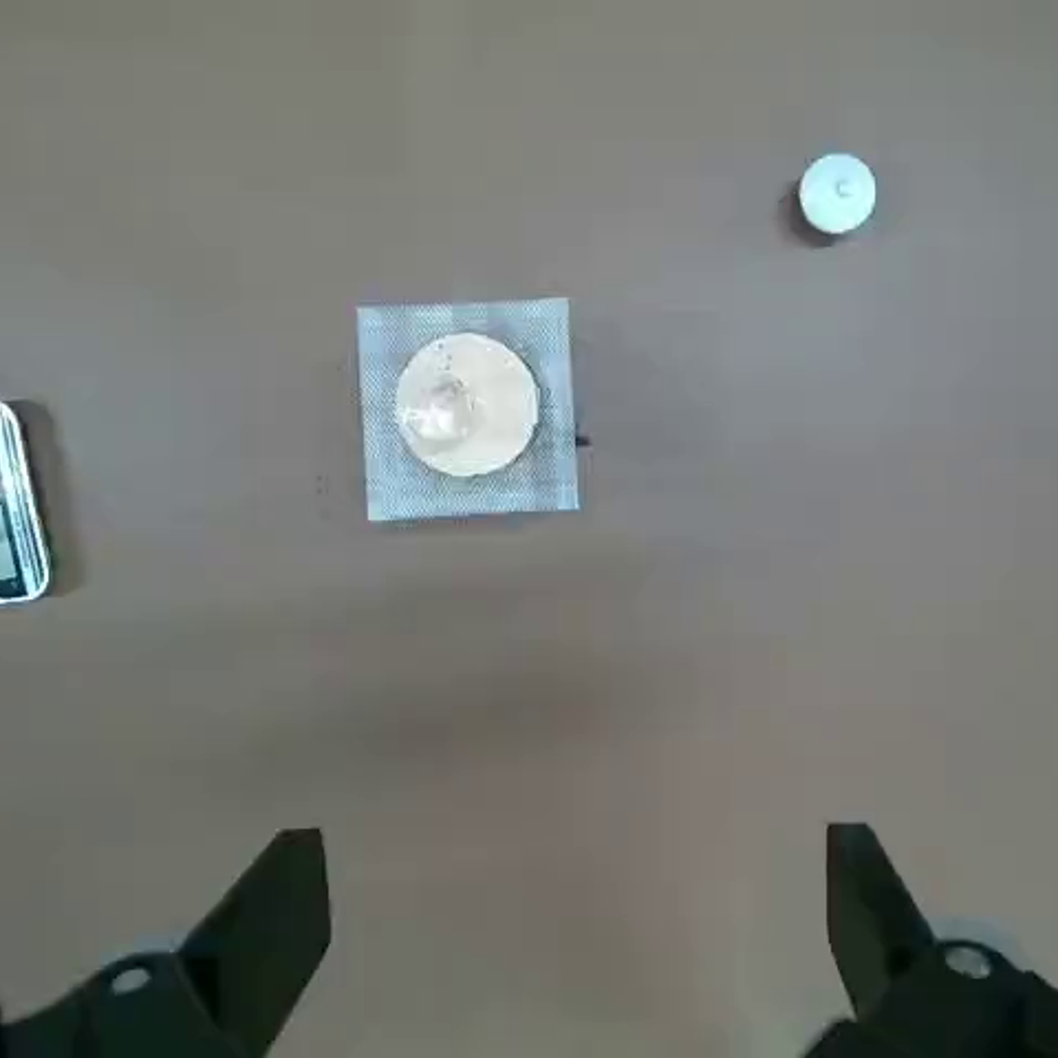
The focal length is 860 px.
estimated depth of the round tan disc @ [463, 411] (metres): 0.498
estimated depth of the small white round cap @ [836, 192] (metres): 0.574
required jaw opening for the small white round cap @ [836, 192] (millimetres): 52
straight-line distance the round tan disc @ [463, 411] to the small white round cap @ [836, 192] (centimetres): 29.5
